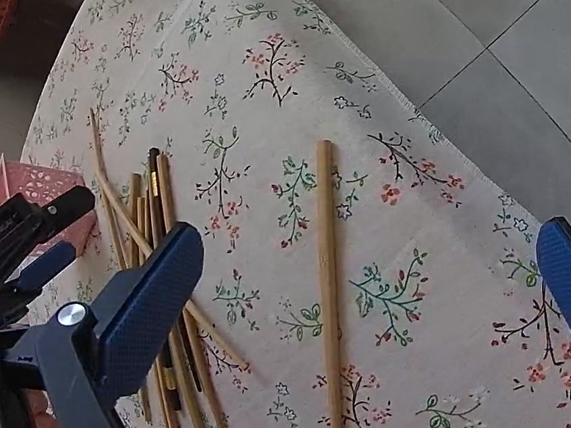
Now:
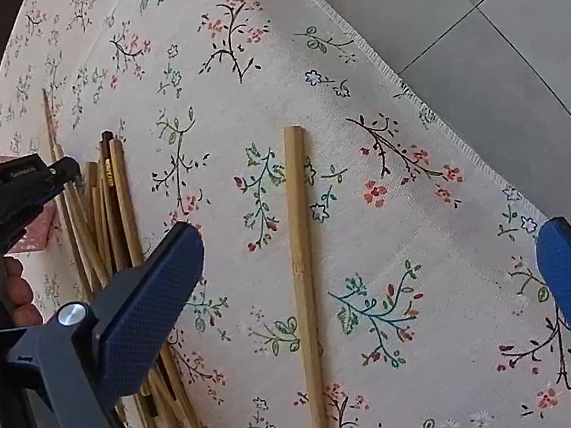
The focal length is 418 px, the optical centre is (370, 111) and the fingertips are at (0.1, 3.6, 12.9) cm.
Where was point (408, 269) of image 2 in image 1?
[416, 256]
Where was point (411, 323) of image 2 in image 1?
[418, 304]
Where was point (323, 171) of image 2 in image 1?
[348, 177]
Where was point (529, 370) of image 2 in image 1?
[519, 346]
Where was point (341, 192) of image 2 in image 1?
[362, 193]
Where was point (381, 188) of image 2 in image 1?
[395, 189]
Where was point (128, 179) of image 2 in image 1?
[173, 189]
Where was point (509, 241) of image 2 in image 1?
[502, 236]
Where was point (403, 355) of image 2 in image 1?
[410, 334]
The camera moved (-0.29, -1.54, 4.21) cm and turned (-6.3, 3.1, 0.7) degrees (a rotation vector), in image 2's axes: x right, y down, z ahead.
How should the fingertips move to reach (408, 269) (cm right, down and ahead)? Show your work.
In image 1: (416, 256)
Lens distortion: small
Corrected for the turn = (416, 256) rotated by (6.3, -3.1, -0.7) degrees = (394, 205)
Disparity in y = 205 - 269 = -64 px
Pixels from centre = 205 - 111 = 94 px
Depth = (focal length * move down - pixels from centre * move ahead) / disparity = (418 * (-1.54) - 94 * 4.21) / (-64) = (-643.72 - 395.74) / (-64) = -1039.46 / (-64) = 16.2 cm
Right of the camera ≈ 1.6 cm
Down from the camera ≈ 6.5 cm
Offset = (right, down, depth) - fingertips = (1.6, 6.5, 16.2) - (0.1, 3.6, 12.9) = (1.5, 2.9, 3.3) cm
Between the fingers? no
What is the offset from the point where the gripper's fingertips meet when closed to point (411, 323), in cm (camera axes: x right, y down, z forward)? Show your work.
In image 1: (418, 304)
Lens distortion: significant, but it mostly cancels in the depth
Corrected for the turn = (418, 304) rotated by (6.3, -3.1, -0.7) degrees = (396, 250)
Disparity in y = 250 - 323 = -73 px
Pixels from centre = 250 - 111 = 139 px
Depth = (focal length * move down - pixels from centre * move ahead) / disparity = (418 * (-1.54) - 139 * 4.21) / (-73) = (-643.72 - 585.19) / (-73) = -1228.91 / (-73) = 16.8 cm
Right of the camera ≈ 1.8 cm
Down from the camera ≈ 9.5 cm
Offset = (right, down, depth) - fingertips = (1.8, 9.5, 16.8) - (0.1, 3.6, 12.9) = (1.7, 5.9, 3.9) cm
Between the fingers? no
